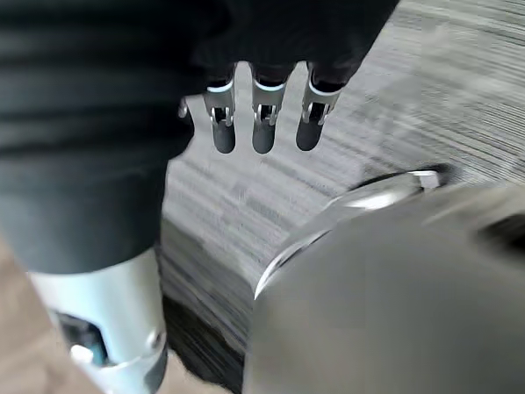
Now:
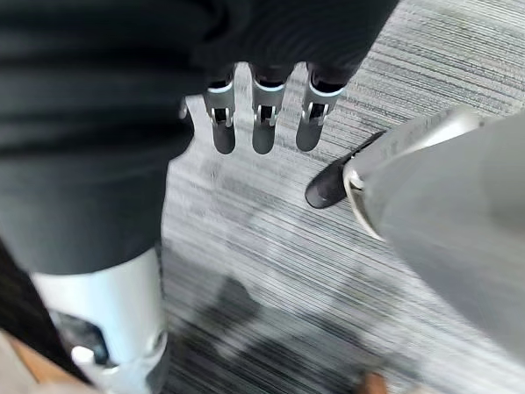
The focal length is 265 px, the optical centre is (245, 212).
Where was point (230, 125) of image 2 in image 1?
on the gripper
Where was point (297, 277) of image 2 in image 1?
hidden
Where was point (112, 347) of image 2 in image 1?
on the gripper
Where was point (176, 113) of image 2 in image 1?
on the gripper
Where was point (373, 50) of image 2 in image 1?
[370, 89]
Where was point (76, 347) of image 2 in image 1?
on the gripper
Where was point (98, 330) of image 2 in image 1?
on the gripper
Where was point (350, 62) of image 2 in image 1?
on the gripper
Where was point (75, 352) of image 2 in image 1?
on the gripper
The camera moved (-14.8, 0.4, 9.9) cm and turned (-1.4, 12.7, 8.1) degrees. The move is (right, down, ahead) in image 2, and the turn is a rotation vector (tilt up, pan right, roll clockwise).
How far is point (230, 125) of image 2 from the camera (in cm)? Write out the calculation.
Same point in image 1: it moves with the camera, so can't triangulate
Estimated depth ~ 16.6 cm
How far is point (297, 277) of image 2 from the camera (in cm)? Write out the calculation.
Same point in image 1: hidden, so can't triangulate
Estimated depth ~ 56.8 cm
